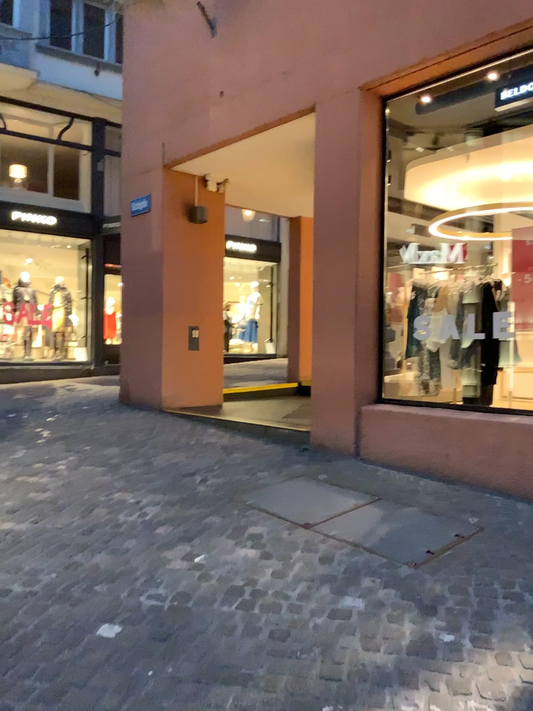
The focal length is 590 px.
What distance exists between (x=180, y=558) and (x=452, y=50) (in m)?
3.85

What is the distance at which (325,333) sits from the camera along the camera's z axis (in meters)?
4.94

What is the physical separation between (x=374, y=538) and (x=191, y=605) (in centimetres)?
113

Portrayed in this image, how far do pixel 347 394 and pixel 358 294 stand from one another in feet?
2.71

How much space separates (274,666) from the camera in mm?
2061

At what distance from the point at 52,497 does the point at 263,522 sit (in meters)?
1.47

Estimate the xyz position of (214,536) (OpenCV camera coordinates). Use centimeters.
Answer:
(-28, 103, 323)

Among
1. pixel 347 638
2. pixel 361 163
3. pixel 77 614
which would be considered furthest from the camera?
pixel 361 163

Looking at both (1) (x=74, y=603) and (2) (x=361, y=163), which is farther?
(2) (x=361, y=163)

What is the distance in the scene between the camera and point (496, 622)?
7.63ft

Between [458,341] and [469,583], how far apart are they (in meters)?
2.46

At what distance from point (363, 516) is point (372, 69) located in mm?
3443

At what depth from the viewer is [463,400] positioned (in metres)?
4.82

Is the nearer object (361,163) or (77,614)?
(77,614)

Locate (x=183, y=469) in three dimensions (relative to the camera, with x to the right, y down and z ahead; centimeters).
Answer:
(-63, 93, 449)

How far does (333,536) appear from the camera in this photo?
3215mm

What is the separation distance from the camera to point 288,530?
3.31 metres

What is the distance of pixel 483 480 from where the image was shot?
400cm

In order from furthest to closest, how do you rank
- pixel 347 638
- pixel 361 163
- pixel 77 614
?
pixel 361 163 > pixel 77 614 > pixel 347 638

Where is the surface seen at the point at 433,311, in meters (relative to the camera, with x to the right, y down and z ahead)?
(1.39, -0.30, 4.87)

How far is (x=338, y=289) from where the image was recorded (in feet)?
16.0

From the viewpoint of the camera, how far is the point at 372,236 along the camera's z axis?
4.81 m

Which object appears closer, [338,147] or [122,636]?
[122,636]
